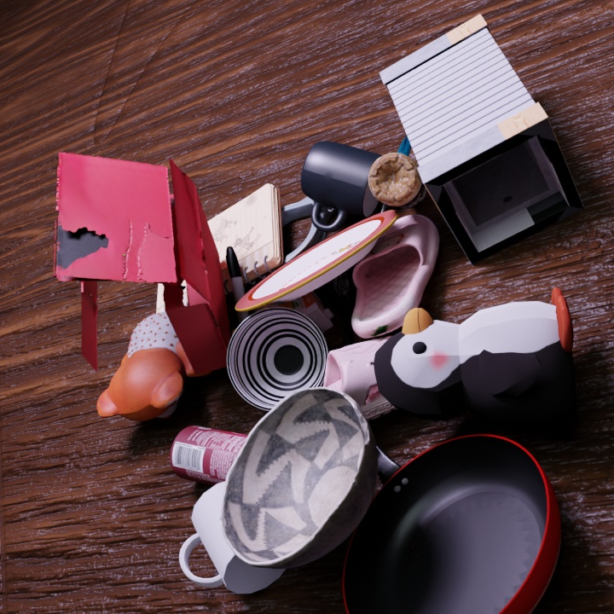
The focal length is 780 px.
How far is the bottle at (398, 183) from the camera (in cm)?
96.0
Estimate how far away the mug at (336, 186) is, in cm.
105.0
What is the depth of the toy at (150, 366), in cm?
103.3
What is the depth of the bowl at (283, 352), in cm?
92.6
